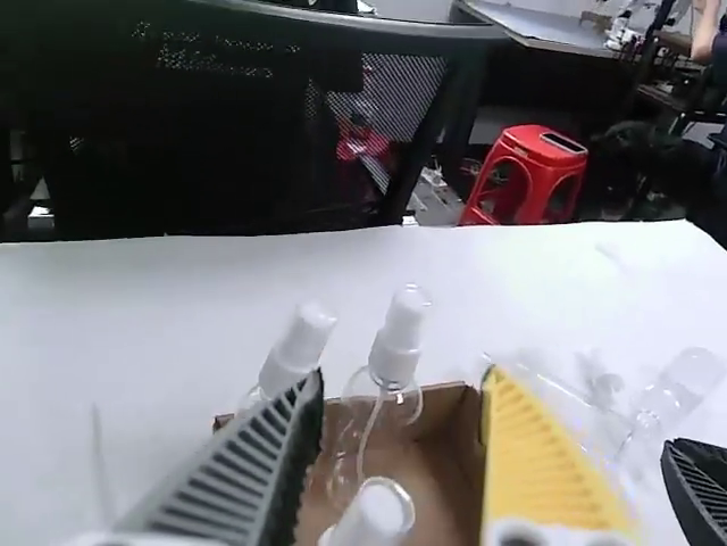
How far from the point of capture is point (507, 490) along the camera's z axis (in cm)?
8.7

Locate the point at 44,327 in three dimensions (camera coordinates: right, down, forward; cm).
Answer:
(-22.9, 3.8, 37.0)

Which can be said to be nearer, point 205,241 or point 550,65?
point 205,241

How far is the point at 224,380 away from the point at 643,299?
0.421 meters

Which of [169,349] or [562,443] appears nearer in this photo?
[562,443]

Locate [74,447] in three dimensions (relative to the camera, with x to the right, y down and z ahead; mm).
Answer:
(-171, 102, 303)

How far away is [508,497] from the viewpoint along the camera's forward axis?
8.5 centimetres

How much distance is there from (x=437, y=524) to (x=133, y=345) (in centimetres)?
24.0

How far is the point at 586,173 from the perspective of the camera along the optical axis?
183.5cm

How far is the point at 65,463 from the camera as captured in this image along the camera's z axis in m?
0.294

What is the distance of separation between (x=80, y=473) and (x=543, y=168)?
1.615 metres

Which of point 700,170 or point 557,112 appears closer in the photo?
point 700,170

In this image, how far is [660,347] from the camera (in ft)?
1.536

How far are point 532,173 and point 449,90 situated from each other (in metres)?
1.222

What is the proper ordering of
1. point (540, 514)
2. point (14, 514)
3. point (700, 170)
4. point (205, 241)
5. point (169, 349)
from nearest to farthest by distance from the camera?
1. point (540, 514)
2. point (14, 514)
3. point (169, 349)
4. point (205, 241)
5. point (700, 170)

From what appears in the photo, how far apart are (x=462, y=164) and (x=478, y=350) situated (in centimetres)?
186.0

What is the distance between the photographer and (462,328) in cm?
44.5

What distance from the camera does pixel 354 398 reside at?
0.263 metres

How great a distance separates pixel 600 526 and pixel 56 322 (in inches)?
15.48

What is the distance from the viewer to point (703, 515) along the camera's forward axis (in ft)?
0.618

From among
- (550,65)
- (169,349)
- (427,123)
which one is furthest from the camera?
(550,65)

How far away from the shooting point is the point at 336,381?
0.374m

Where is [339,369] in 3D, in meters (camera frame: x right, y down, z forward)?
(-0.019, 0.071, 0.384)
